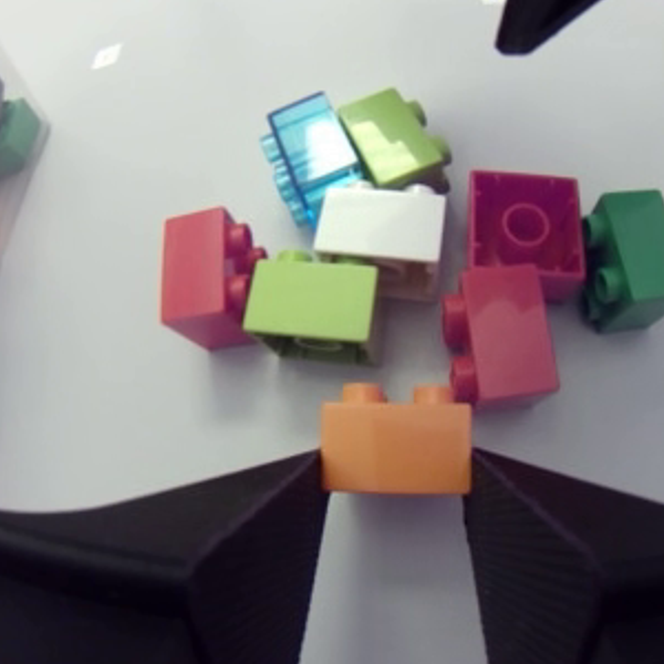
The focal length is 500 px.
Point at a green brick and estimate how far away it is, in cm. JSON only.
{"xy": [308, 317], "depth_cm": 11.9}
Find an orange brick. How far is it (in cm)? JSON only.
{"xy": [397, 445], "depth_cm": 10.4}
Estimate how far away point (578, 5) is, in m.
0.08
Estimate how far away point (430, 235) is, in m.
0.12
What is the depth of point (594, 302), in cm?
13.5
